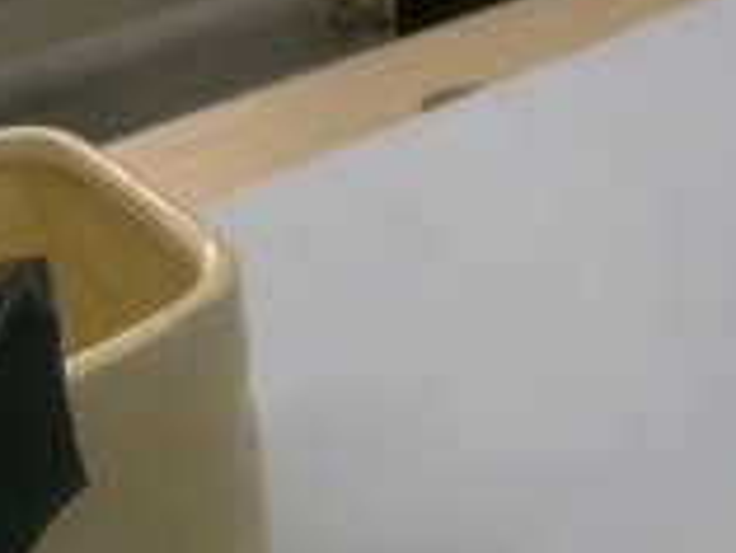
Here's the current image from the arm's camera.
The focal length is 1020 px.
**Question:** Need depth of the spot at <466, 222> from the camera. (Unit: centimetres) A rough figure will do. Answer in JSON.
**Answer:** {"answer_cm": 38}

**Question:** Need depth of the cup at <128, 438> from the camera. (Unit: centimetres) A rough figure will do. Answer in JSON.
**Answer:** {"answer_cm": 16}

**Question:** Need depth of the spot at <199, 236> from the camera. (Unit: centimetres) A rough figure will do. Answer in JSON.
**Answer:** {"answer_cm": 18}

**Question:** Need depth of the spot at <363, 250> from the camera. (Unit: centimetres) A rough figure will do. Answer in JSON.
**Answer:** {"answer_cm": 36}

